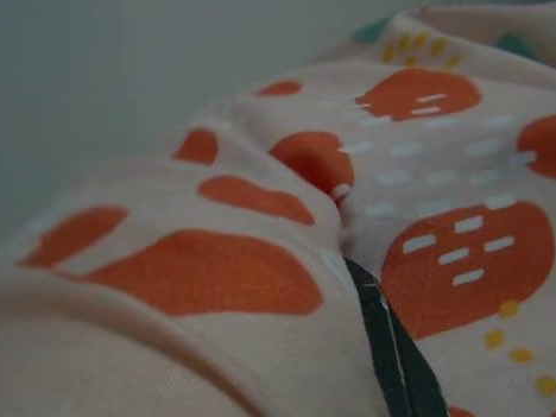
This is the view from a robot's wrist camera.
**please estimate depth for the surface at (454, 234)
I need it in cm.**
10.3 cm

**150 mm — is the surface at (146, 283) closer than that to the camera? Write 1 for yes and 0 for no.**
1

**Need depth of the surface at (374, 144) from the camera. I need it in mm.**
115 mm

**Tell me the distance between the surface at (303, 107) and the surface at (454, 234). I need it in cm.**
5.1 cm

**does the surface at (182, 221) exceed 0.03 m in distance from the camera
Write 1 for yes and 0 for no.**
1

